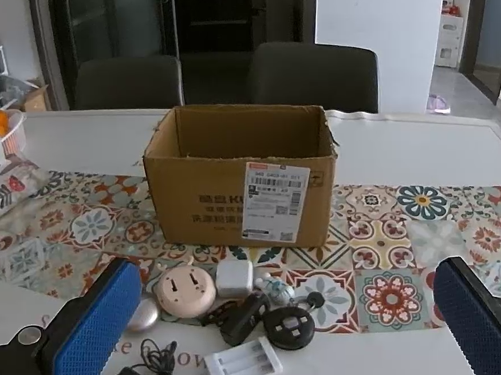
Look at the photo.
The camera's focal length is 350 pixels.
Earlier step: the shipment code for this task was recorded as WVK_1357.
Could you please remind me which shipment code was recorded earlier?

WVK_1357

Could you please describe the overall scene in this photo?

An open cardboard box with a white shipping label stands on a table covered partly by a colourful patterned tile-style runner. Several small items, including round, white and black objects, are scattered in front of it. Two dark chairs are on the far side of the table, and blue gripper fingers show at the lower edges.

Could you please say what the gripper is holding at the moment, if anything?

Nothing; the gripper is empty.

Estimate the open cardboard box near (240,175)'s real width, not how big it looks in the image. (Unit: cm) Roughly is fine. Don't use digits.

twenty-three centimetres

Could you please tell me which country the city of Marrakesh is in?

Marrakesh is in Morocco.

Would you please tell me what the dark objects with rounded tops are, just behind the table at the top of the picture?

They are the backs of two dark chairs.

